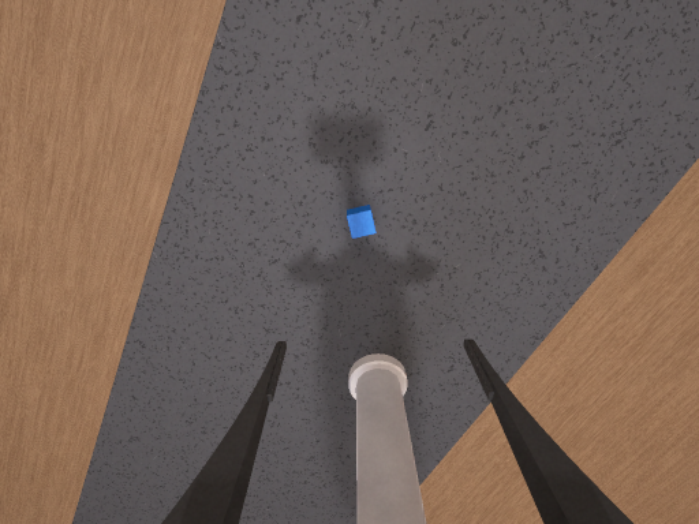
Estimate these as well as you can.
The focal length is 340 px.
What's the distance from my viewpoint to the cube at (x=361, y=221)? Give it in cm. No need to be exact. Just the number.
41
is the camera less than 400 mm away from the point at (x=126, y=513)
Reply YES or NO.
NO
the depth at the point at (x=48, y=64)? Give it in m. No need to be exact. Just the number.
0.98
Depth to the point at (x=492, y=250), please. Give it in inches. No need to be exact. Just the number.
18
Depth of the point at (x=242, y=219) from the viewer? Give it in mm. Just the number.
443
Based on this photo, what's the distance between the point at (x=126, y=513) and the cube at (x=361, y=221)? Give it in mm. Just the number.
749
